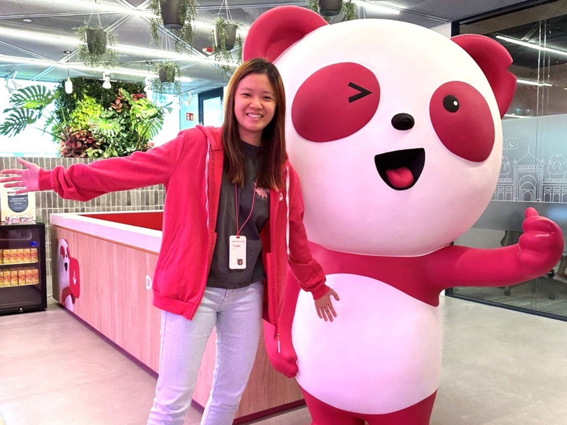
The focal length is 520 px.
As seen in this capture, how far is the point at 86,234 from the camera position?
4441mm

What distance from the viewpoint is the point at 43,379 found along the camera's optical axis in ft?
11.2

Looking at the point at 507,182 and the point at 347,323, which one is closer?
the point at 347,323

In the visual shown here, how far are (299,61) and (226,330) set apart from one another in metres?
1.11

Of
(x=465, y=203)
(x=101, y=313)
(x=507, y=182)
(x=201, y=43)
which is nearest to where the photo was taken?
(x=465, y=203)

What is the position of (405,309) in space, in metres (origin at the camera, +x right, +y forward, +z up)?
(0.48, 2.05, -0.38)

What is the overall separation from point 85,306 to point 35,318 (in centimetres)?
69

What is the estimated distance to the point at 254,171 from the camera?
177 centimetres

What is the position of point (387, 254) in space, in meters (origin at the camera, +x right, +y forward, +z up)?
(0.42, 2.10, -0.17)

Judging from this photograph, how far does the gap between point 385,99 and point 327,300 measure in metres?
0.79

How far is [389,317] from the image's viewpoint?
2.04 meters

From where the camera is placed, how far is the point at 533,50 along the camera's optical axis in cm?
544

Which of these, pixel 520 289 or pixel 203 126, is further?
pixel 520 289

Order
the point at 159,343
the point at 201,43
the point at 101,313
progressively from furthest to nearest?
the point at 201,43 → the point at 101,313 → the point at 159,343

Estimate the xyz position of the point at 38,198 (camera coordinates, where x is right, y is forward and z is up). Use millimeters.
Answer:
(-2913, 6180, 171)

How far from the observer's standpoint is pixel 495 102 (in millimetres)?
2145

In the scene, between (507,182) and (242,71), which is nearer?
(242,71)

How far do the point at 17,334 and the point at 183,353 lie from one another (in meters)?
3.31

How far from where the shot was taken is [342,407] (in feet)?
6.86

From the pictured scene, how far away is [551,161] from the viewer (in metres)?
5.23

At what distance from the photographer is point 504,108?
230 centimetres

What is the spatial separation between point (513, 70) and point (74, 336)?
5099mm

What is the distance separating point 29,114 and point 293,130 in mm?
6829
